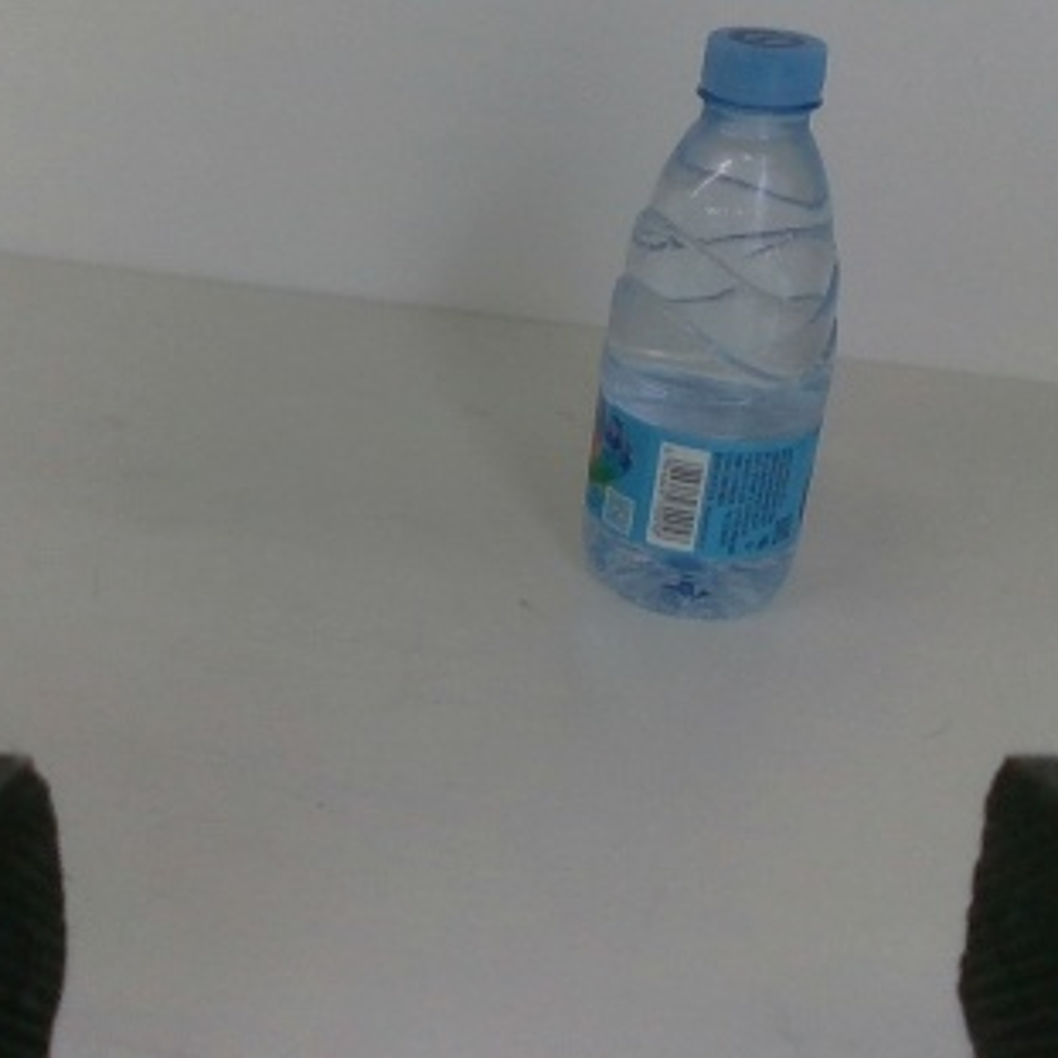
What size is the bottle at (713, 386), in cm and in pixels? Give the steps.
Physical size: about 17.2 cm
Endpoints: (681, 615), (765, 29)
Apparent size = sqrt((765 - 681)^2 + (615 - 29)^2) = 592 px
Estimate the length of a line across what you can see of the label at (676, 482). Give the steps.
Physical size: about 6.2 cm
Endpoints: (591, 469), (802, 503)
Apparent size = sqrt((802 - 591)^2 + (503 - 469)^2) = 214 px
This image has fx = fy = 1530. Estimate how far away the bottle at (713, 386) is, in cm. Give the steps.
Depth = focal length * physical size / apparent size = 1530 * 17.2 / 592 = 44.5 cm
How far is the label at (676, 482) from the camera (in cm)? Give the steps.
Depth = focal length * physical size / apparent size = 1530 * 6.2 / 214 = 44.3 cm
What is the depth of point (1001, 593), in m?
0.497
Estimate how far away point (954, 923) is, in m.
0.357
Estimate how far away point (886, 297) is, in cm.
63.5
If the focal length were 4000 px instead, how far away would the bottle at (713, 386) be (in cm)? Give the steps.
Depth = focal length * physical size / apparent size = 4000 * 17.2 / 592 = 116.2 cm
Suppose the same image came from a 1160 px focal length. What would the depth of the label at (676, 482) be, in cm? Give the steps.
Depth = focal length * physical size / apparent size = 1160 * 6.2 / 214 = 33.6 cm
